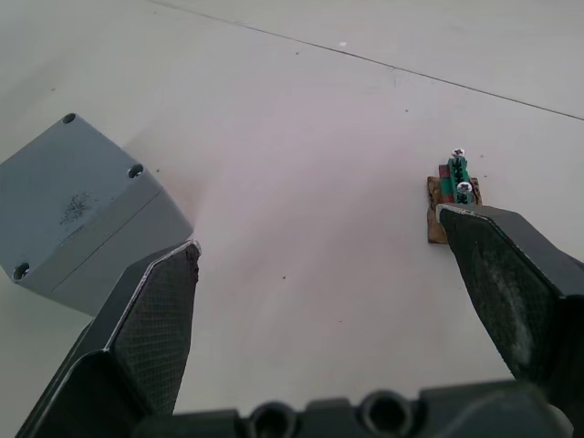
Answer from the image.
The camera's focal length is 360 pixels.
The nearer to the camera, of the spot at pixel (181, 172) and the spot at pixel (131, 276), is the spot at pixel (131, 276).
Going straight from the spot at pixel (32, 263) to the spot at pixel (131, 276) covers 3.5 inches.
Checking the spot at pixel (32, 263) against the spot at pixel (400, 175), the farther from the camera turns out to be the spot at pixel (400, 175).
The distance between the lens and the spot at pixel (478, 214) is 3.2 inches.
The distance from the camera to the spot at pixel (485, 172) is 7.7 inches.
